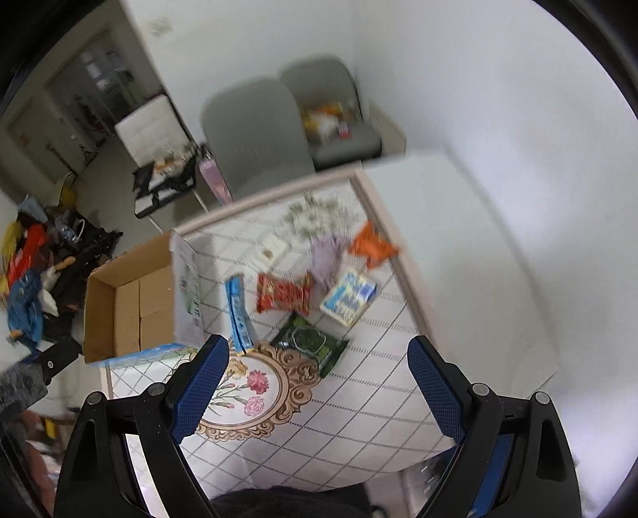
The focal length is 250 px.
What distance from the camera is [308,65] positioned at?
0.933m

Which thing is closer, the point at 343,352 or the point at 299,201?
the point at 343,352

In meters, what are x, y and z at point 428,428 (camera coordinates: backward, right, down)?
(-0.373, 0.218, 0.309)

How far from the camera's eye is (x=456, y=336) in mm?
434

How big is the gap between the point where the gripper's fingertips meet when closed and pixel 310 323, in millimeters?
351

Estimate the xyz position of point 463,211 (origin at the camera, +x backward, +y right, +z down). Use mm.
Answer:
(-541, 378, -153)

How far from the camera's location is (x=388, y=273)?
0.500 meters

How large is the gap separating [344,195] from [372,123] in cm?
79.2

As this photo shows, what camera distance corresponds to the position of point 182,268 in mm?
481

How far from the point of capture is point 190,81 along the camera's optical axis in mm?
858

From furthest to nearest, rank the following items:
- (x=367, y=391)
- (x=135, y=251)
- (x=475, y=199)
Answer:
(x=475, y=199) → (x=135, y=251) → (x=367, y=391)

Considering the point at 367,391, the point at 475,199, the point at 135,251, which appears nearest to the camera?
the point at 367,391

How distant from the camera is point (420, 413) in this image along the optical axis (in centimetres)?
38.9

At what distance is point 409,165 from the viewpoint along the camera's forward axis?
0.614m

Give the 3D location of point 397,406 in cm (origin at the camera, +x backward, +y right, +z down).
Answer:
(-40.1, 15.3, 25.9)

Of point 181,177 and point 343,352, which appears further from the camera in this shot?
point 181,177

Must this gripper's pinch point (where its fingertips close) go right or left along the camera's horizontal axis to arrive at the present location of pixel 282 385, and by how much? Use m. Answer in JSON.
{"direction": "left", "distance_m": 0.068}

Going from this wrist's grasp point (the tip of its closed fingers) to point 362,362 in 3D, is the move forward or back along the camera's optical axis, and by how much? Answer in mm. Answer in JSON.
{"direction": "forward", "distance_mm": 311}

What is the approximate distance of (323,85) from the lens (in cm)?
102.7

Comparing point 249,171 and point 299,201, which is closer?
point 299,201

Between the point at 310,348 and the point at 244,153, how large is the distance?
854mm

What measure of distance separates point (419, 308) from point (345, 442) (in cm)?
30.6

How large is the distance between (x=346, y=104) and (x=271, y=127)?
0.557 metres

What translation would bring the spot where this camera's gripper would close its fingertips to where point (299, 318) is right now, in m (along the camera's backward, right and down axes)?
(-0.350, -0.037, 0.058)

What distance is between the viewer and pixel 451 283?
0.476 metres

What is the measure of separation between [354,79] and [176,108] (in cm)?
100.2

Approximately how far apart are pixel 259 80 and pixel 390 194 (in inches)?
26.75
